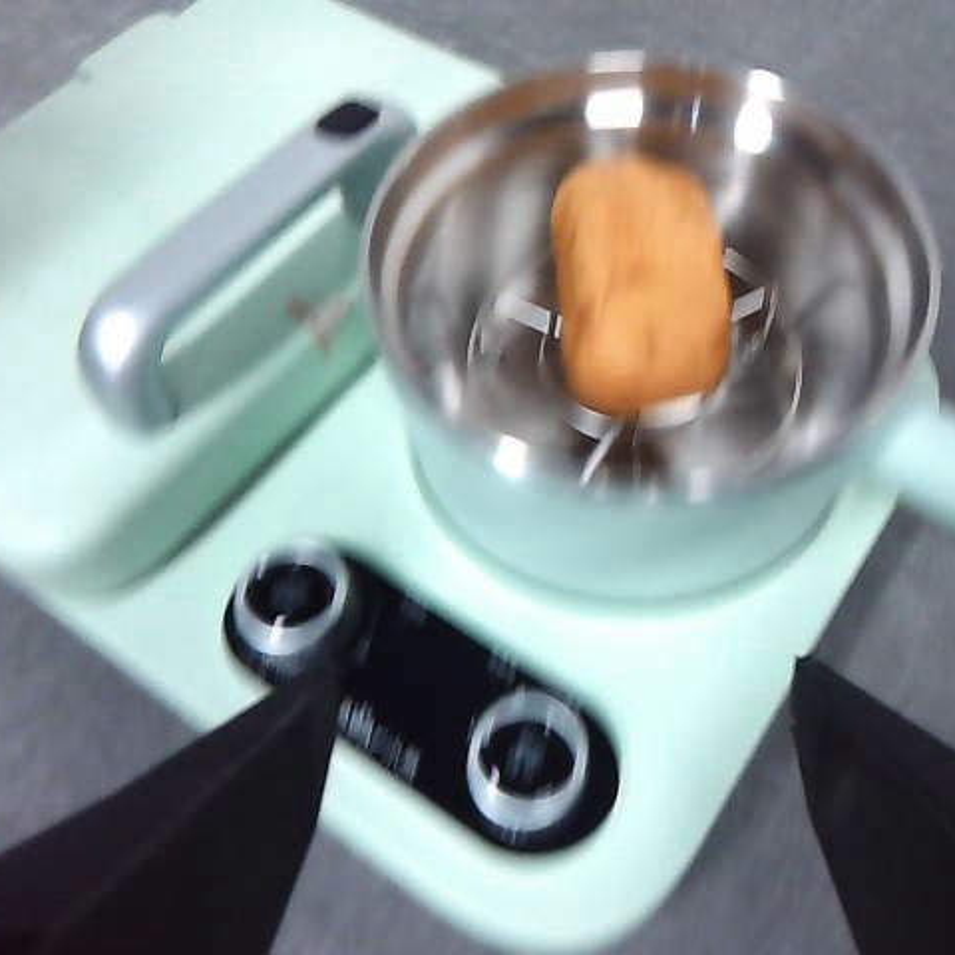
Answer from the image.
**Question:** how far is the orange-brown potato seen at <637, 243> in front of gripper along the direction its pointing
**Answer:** The orange-brown potato seen at <637, 243> is 0.153 m ahead.

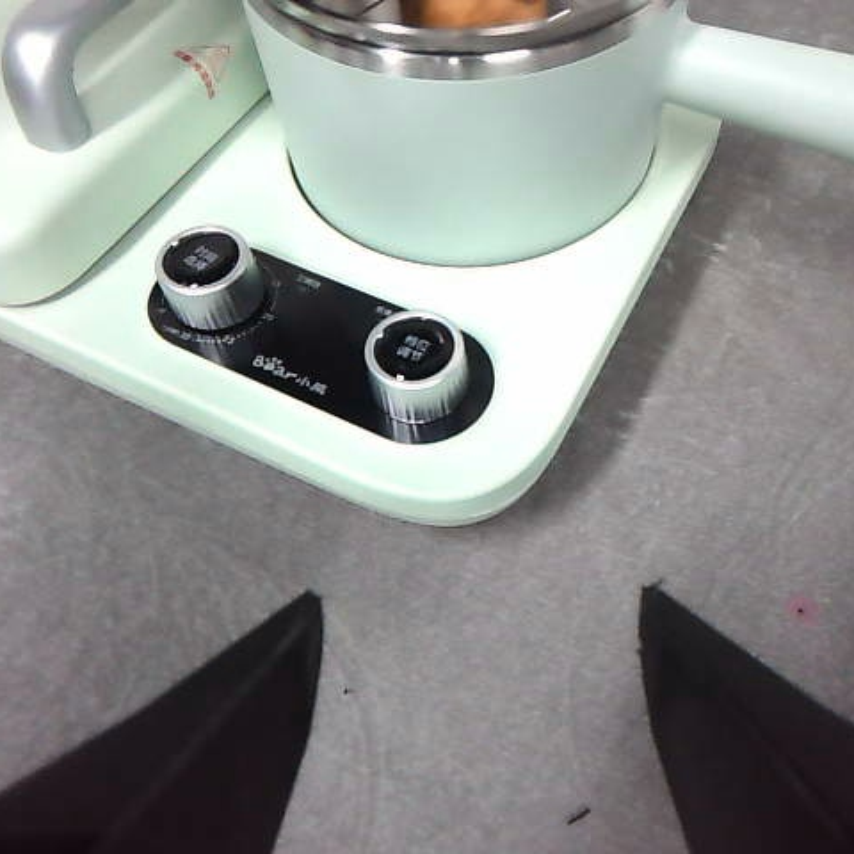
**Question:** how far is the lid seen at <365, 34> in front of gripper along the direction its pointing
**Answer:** The lid seen at <365, 34> is 0.159 m ahead.

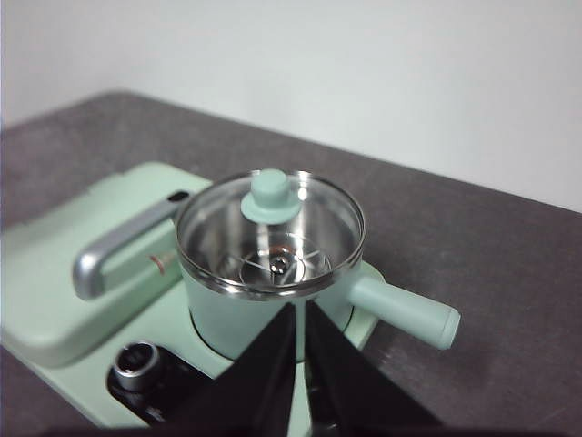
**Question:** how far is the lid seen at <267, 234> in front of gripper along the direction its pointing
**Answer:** The lid seen at <267, 234> is 0.271 m ahead.

